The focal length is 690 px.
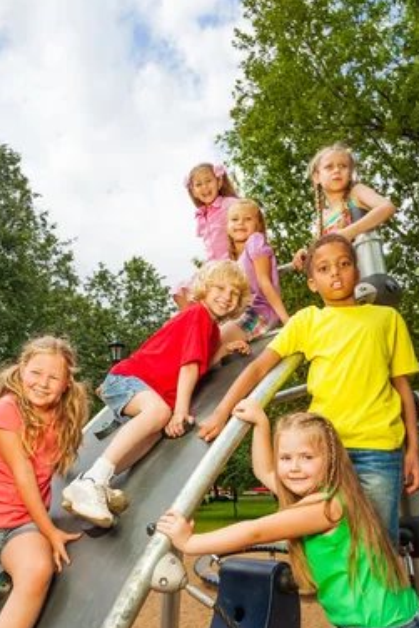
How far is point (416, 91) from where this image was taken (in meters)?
11.5

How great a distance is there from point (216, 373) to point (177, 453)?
72cm

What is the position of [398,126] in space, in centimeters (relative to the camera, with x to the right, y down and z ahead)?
(293, -290, 1148)

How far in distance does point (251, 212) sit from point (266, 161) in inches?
393

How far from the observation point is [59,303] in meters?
24.0

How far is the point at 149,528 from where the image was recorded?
2.19 m

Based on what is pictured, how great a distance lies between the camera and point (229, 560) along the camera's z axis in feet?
8.57

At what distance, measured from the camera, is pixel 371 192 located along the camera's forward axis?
3302 mm

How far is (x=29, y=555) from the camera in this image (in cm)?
210

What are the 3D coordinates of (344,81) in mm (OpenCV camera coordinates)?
(2198, -3790, 12085)

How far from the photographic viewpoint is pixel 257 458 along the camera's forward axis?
2.23 m

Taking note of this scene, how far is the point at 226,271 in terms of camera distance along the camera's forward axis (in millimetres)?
3146

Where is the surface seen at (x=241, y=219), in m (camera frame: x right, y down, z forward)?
(0.17, -0.52, 3.96)

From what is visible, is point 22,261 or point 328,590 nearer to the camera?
point 328,590

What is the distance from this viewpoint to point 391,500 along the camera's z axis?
219cm

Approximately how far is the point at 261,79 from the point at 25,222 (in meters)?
12.9

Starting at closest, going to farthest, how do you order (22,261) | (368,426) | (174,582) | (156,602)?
(174,582) → (368,426) → (156,602) → (22,261)

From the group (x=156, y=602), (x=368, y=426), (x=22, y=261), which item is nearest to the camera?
(x=368, y=426)

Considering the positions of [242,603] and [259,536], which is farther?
[242,603]

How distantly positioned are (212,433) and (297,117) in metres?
10.4

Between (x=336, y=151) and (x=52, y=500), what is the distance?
211cm

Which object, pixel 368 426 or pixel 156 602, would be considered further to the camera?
pixel 156 602

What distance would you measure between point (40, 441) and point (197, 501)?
25.8 inches
